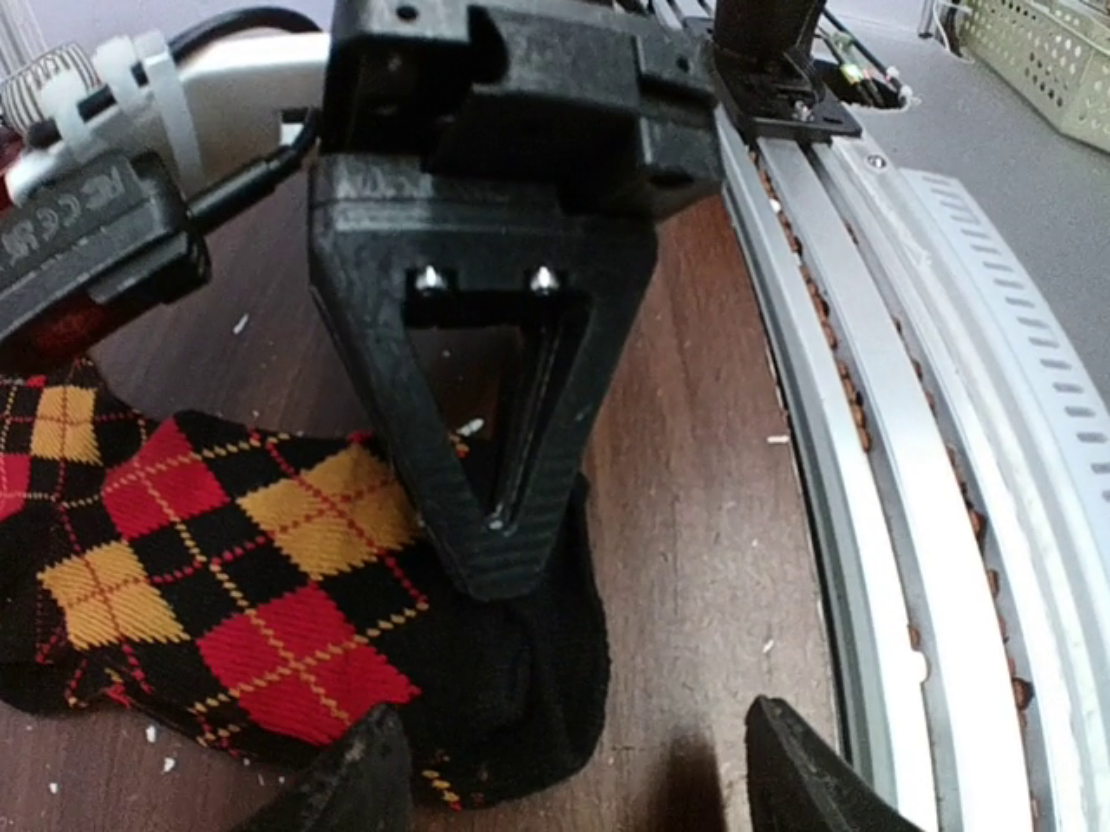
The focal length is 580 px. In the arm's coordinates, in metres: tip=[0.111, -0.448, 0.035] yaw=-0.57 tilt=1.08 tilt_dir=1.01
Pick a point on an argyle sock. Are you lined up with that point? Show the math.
Argyle sock: pixel (226, 579)
Where the gripper would land, going straight down: (579, 740)
Gap right in the picture ≈ -0.082 m
Gap up in the picture ≈ 0.028 m
Picture right, in the arm's axes = (cos(yaw), sin(yaw)) = (cos(-0.57), sin(-0.57)) = (0.842, -0.540)
Picture up, in the arm's axes = (-sin(yaw), cos(yaw)) = (0.540, 0.842)
Move = gap right × picture right + gap up × picture up = -0.082 × (0.842, -0.540) + 0.028 × (0.540, 0.842) = (-0.054, 0.068) m
New position = tip + move = (0.111, -0.448) + (-0.054, 0.068) = (0.057, -0.380) m
Length of the move = √((-0.054)² + 0.068²) = 0.087 m
Lined up (within 0.02 m)? 0.087 ≥ 0.02, so no
